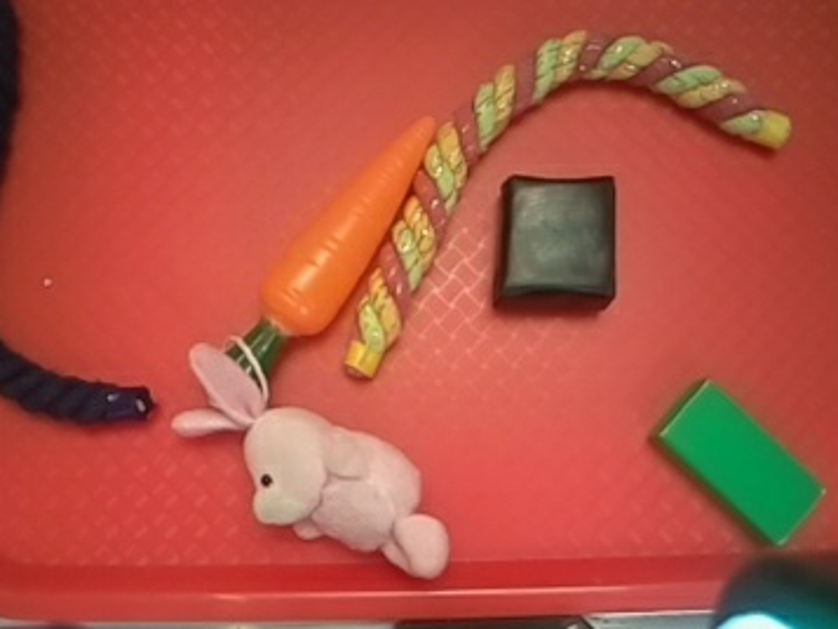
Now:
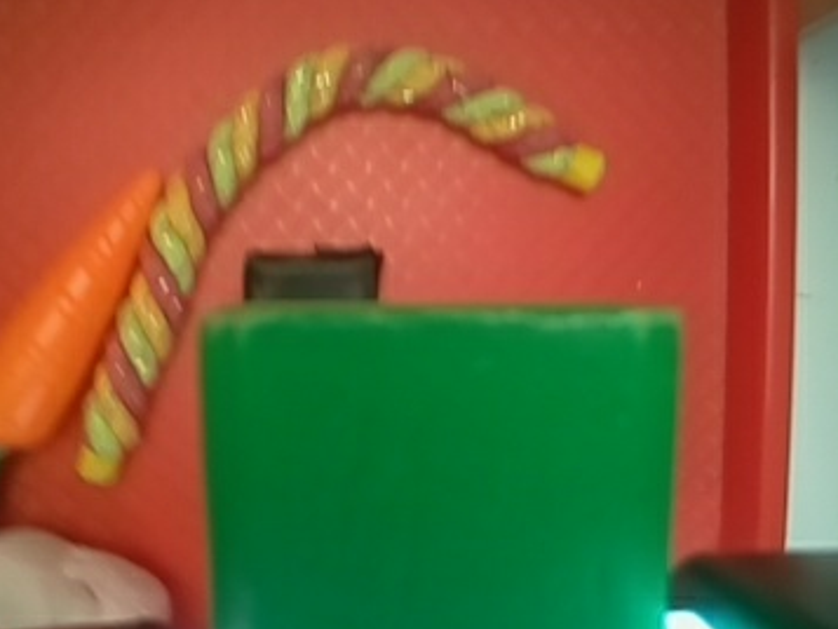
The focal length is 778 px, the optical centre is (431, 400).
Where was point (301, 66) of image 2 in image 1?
[548, 45]
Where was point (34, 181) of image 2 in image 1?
[329, 132]
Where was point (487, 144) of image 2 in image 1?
[693, 110]
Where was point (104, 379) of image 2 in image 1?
[378, 282]
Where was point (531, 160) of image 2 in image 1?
[730, 122]
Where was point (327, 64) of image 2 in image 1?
[569, 43]
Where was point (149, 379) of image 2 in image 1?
[414, 284]
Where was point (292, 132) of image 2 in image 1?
[538, 95]
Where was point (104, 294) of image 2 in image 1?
[387, 208]
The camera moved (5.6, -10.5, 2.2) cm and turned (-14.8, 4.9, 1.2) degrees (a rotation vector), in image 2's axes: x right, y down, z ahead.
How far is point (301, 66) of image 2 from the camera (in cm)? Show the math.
Same point in image 1: (548, 45)
Lens distortion: small
With the camera's turn undone = (548, 45) rotated by (14.8, -4.9, -1.2) degrees = (484, -234)
Parallax in y = -234 − 66 = -300 px
Pixels from centre = -234 − 400 = -634 px
Depth = (focal length × move down − pixels from centre × move ahead) ÷ parallax = (778 × (-10.5) − (-634) × 2.2) ÷ (-300) = (-8169 − (-1394.8)) ÷ (-300) = -6774.2 ÷ (-300) = 22.6 cm
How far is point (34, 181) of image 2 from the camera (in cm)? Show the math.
Same point in image 1: (329, 132)
Lens distortion: too large to triangulate
Depth ≈ 23.1 cm
